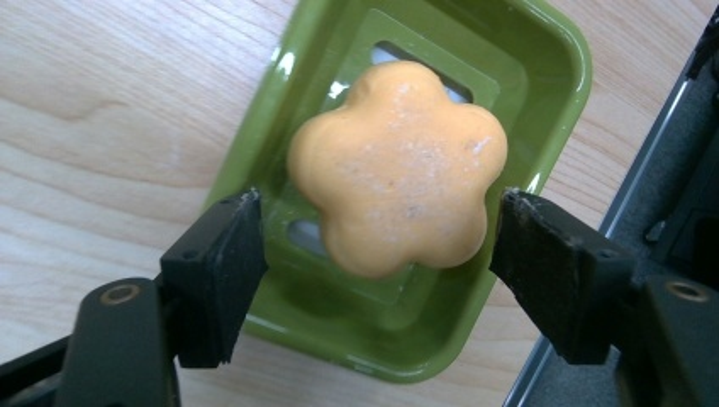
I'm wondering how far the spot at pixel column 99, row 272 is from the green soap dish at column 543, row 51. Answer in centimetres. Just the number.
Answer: 17
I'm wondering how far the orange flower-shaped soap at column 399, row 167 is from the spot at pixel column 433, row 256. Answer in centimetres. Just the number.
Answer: 3
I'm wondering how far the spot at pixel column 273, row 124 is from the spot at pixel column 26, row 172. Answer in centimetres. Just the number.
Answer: 9
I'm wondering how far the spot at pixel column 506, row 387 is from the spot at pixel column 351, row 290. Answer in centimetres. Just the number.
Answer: 9
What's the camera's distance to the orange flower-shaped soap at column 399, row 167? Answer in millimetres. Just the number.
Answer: 101
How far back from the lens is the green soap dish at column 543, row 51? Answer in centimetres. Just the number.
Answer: 12
